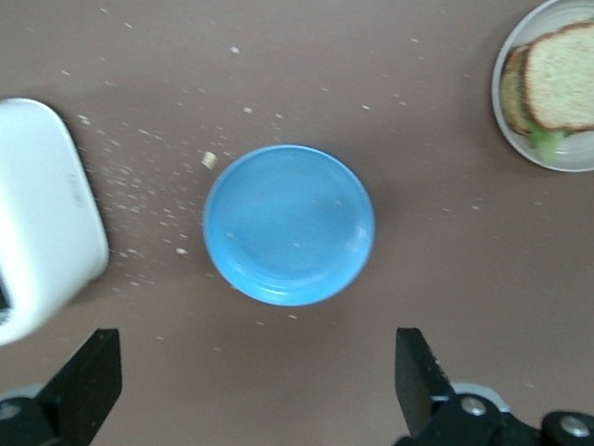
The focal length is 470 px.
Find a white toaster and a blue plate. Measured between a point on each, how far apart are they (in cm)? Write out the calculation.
White toaster: pixel (3, 238), depth: about 40.7 cm
Blue plate: pixel (289, 213), depth: about 56.2 cm
Offset across the image: about 25.2 cm
Depth offset = 56.2 - 40.7 = 15.5 cm
Distance = sqrt(offset across the image^2 + depth offset^2) = sqrt(25.2^2 + 15.5^2) = 29.6 cm
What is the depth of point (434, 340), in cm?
59.7
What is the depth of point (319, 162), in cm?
53.8
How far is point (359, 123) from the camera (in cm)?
54.4
